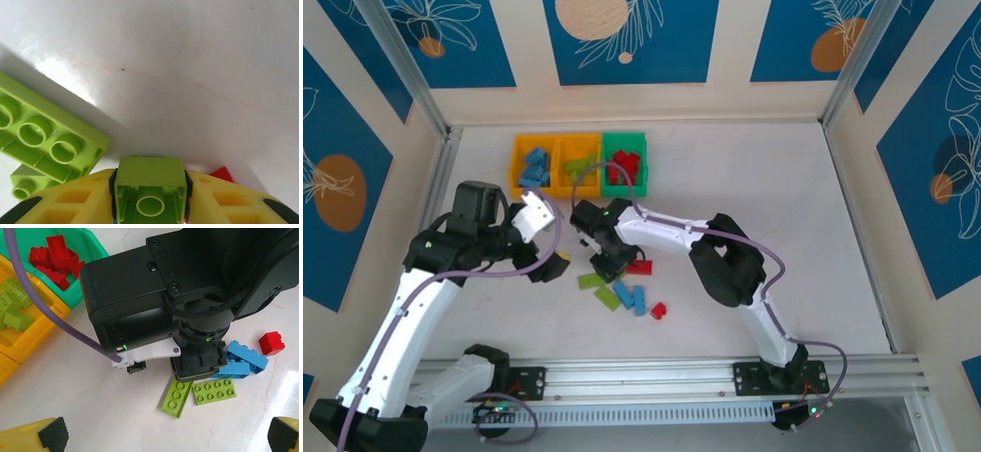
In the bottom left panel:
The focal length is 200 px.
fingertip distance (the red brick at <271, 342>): 29.0 centimetres.
